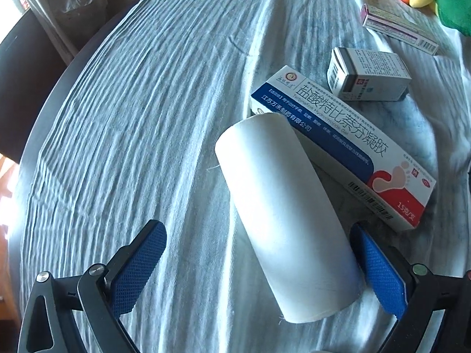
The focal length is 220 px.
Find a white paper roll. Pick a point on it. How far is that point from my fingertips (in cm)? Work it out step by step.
Where the fingertips would meet: pixel (258, 215), depth ≈ 13.1 cm
White paper roll: pixel (294, 229), depth ≈ 8.9 cm
Forward = object depth - fingertip depth = 8.9 - 13.1 = -4.2 cm
Right of the fingertips ≈ 1.5 cm
Down from the fingertips ≈ -0.5 cm
Distance = sqrt(forward^2 + right^2 + down^2) = sqrt((-4.2)^2 + 1.5^2 + (-0.5)^2) = 4.5 cm
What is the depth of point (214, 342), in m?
0.10
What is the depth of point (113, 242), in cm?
12.4
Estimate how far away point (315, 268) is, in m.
0.08
